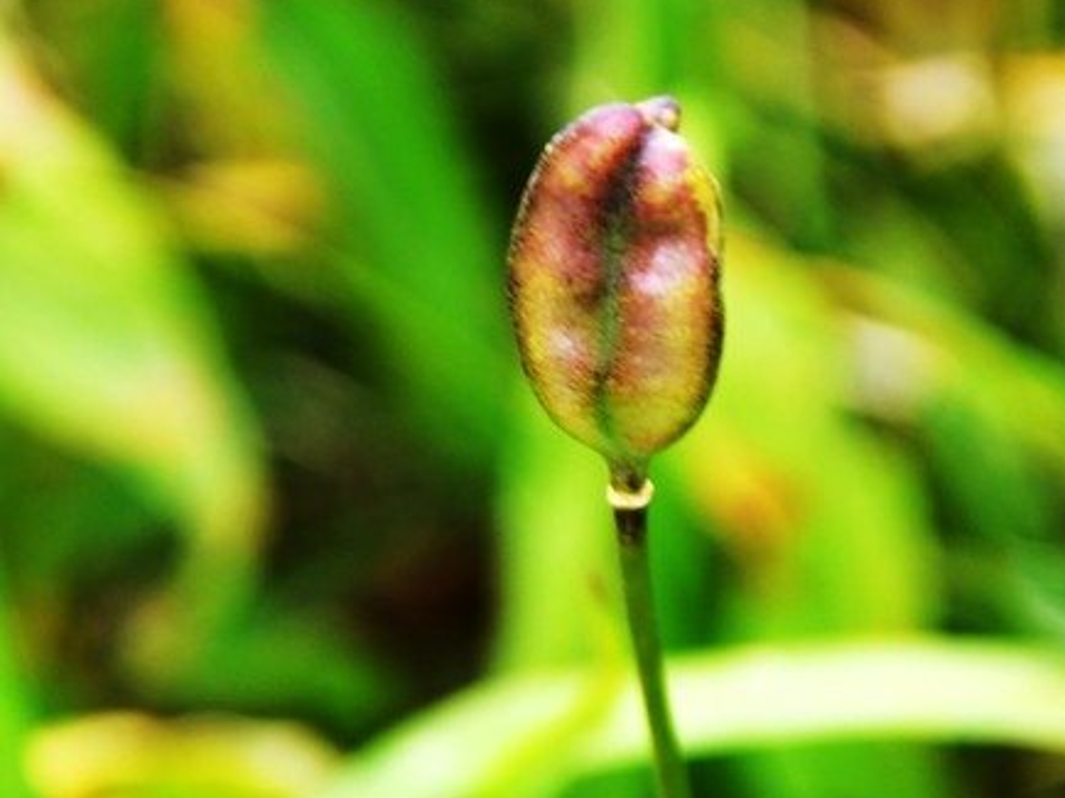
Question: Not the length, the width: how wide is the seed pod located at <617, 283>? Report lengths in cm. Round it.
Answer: 1 centimetre

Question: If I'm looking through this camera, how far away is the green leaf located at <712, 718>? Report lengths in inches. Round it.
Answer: 9 inches

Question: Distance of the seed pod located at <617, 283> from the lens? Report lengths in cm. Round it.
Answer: 14 centimetres

